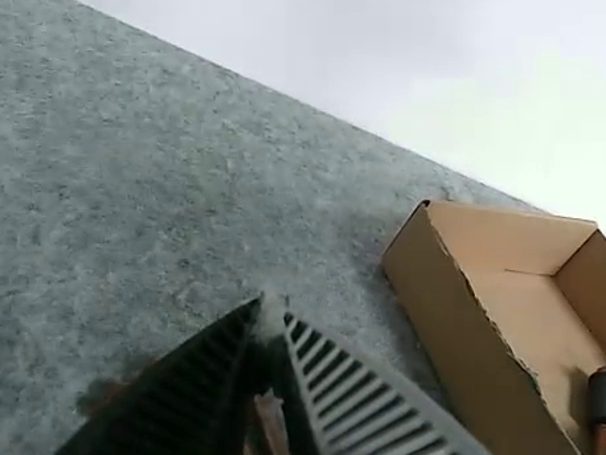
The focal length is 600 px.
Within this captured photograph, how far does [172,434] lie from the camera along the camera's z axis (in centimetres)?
9.1

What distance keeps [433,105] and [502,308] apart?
0.17 meters

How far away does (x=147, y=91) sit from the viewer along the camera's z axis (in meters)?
0.38

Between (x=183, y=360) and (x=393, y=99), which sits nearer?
(x=183, y=360)

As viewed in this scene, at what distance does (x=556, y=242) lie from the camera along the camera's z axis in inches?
15.26

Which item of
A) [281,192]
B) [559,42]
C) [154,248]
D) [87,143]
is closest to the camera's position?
[154,248]

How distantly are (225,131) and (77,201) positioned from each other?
0.12 meters

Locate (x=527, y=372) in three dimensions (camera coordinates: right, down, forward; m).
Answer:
(0.095, 0.062, 0.254)

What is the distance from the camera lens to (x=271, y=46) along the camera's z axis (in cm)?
43.4

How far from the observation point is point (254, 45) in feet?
1.43

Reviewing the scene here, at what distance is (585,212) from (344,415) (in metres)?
0.46

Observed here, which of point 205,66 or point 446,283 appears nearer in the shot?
point 446,283

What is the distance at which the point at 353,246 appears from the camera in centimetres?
35.6

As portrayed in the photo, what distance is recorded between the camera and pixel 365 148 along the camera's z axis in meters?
0.45

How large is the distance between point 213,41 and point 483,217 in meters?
0.23

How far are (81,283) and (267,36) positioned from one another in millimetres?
248

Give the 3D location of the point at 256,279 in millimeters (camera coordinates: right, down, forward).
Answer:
(-24, 26, 301)

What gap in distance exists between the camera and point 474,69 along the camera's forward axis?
43.0cm

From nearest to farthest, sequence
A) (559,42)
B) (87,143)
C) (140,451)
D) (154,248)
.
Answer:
(140,451)
(154,248)
(87,143)
(559,42)

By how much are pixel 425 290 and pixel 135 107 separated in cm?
20.4

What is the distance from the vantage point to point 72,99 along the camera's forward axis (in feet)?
1.13

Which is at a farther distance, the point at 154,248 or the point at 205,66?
the point at 205,66

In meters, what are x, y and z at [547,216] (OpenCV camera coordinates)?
(0.150, -0.007, 0.366)
